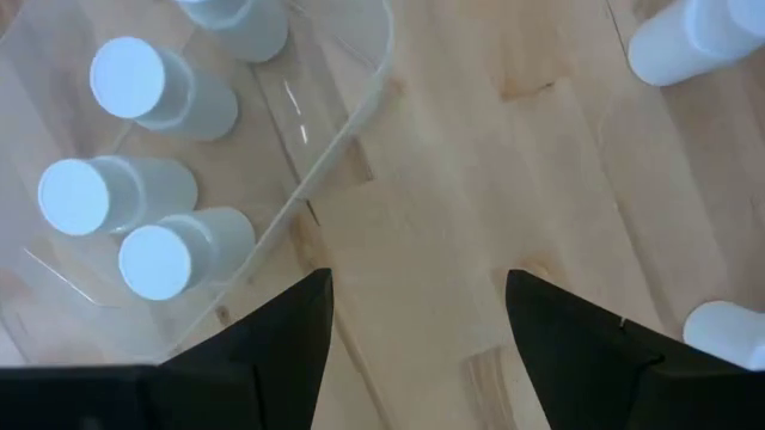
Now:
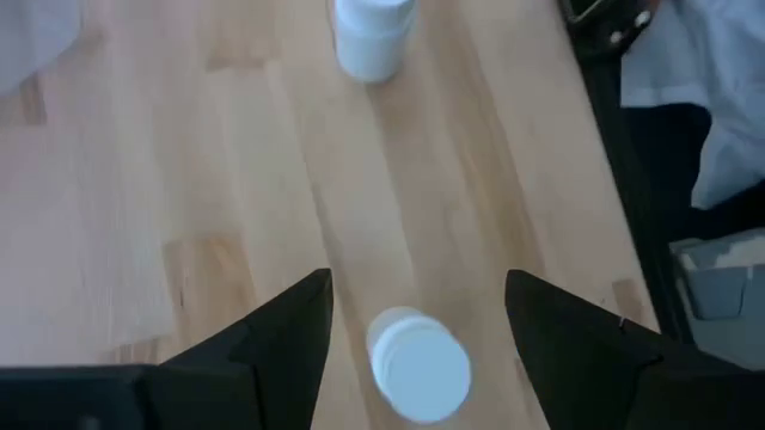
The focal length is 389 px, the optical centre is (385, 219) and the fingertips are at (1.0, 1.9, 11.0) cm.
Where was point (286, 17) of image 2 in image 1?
[569, 26]
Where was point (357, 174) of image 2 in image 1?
[660, 182]
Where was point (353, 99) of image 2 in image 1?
[649, 104]
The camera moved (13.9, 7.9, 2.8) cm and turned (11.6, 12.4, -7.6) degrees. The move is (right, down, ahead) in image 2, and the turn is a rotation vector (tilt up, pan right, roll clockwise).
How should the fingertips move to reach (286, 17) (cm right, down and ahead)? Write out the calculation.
Same point in image 1: (569, 26)
Lens distortion: small
With the camera's turn undone = (569, 26) rotated by (-11.6, -12.4, 7.6) degrees = (481, 143)
Parallax in x = 481 − 286 = 195 px
Pixels from centre = 481 − 385 = 96 px
Depth = (focal length × move right − pixels from centre × move ahead) / parallax = (389 × 13.9 − 96 × 2.8) / 195 = (5407.1 − 268.8) / 195 = 5138.3 / 195 = 26.4 cm
Right of the camera ≈ -6.8 cm
Down from the camera ≈ -13.9 cm
Offset = (right, down, depth) − fingertips = (-6.8, -13.9, 26.4) − (1.0, 1.9, 11.0) = (-7.8, -15.8, 15.4) cm
Between the fingers? no
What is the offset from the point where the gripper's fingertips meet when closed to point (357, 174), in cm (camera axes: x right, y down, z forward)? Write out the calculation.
Same point in image 1: (660, 182)
Lens distortion: small
With the camera's turn undone = (660, 182) rotated by (-11.6, -12.4, 7.6) degrees = (548, 289)
Parallax in x = 548 − 357 = 191 px
Pixels from centre = 548 − 385 = 163 px
Depth = (focal length × move right − pixels from centre × move ahead) / parallax = (389 × 13.9 − 163 × 2.8) / 191 = (5407.1 − 456.4) / 191 = 4950.7 / 191 = 25.9 cm
Right of the camera = (x − centre x) × depth / focal length = (357 − 385) × 25.9 / 389 = -1.9 cm
Down from the camera = (y − centre y) × depth / focal length = (174 − 219) × 25.9 / 389 = -3.0 cm
Offset = (right, down, depth) − fingertips = (-1.9, -3.0, 25.9) − (1.0, 1.9, 11.0) = (-2.9, -4.9, 14.9) cm
Between the fingers? no
